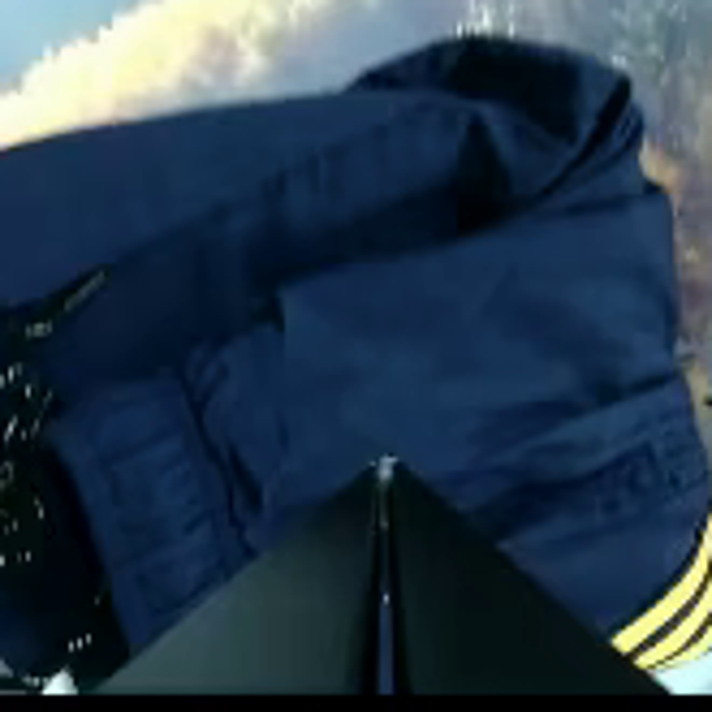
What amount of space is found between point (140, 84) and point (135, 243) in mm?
54

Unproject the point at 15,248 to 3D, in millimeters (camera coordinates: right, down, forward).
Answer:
(-97, -31, 294)

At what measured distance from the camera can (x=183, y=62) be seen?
32.9cm

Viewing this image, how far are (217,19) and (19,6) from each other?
2.45 inches

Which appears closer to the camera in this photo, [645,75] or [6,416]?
[6,416]

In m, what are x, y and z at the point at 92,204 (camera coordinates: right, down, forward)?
(-0.077, -0.044, 0.303)

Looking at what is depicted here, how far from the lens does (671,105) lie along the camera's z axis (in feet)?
1.420

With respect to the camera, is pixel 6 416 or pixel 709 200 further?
pixel 709 200

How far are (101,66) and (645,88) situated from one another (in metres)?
0.225

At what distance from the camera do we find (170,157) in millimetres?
311

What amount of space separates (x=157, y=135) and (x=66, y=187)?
0.031 metres

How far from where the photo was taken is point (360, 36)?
359 millimetres

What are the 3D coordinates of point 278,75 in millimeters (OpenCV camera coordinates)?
(-26, -94, 345)

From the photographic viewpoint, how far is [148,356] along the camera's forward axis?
0.318 meters

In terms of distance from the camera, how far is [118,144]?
0.999 ft

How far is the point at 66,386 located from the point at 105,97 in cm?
9.0

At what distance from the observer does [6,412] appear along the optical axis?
0.982ft

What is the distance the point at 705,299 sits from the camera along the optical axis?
455 mm

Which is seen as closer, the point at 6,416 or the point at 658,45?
the point at 6,416

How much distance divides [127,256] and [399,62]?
0.119 metres

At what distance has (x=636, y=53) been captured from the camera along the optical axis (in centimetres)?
42.0
